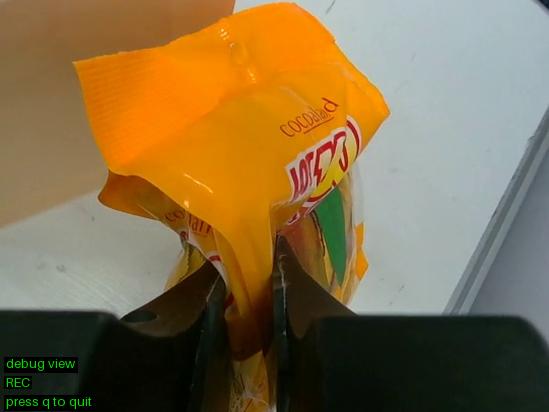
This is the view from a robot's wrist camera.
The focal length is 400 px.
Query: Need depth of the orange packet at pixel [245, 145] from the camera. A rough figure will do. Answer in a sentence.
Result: The orange packet at pixel [245, 145] appears at a camera distance of 12 centimeters.
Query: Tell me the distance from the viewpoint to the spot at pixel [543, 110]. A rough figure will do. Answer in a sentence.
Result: The range from the camera to the spot at pixel [543, 110] is 47 centimeters.
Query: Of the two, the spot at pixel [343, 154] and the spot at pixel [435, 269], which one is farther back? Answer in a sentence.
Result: Comparing the spot at pixel [343, 154] with the spot at pixel [435, 269], the object at greater depth is the spot at pixel [435, 269].
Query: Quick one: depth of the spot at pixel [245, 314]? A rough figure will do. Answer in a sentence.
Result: Measured from the camera, the spot at pixel [245, 314] is 11 centimeters away.
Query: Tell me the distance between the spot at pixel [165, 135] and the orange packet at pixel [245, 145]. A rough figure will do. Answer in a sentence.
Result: Measured point to point, the spot at pixel [165, 135] and the orange packet at pixel [245, 145] are 2 centimeters apart.
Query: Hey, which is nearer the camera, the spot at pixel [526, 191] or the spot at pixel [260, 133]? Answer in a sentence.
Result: Weighing the spot at pixel [526, 191] against the spot at pixel [260, 133] for camera distance, the nearer is the spot at pixel [260, 133].
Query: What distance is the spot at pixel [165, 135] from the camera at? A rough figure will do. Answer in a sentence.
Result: In this image, the depth of the spot at pixel [165, 135] is roughly 11 centimeters.
